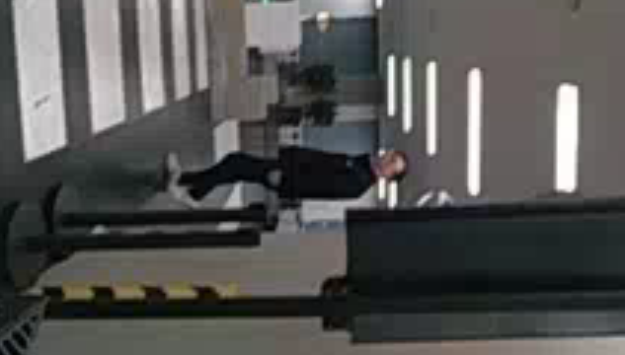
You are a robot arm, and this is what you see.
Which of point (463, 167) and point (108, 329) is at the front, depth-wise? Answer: Point (108, 329)
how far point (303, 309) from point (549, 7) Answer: Roughly 3.63 meters
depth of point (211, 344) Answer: Roughly 2.30 meters
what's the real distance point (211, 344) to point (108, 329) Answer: Roughly 0.38 meters
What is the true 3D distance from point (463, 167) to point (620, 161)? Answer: Roughly 3.64 meters
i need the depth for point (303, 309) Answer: Roughly 1.49 meters
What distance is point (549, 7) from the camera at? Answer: Roughly 4.39 meters
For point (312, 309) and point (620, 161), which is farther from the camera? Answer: Point (620, 161)
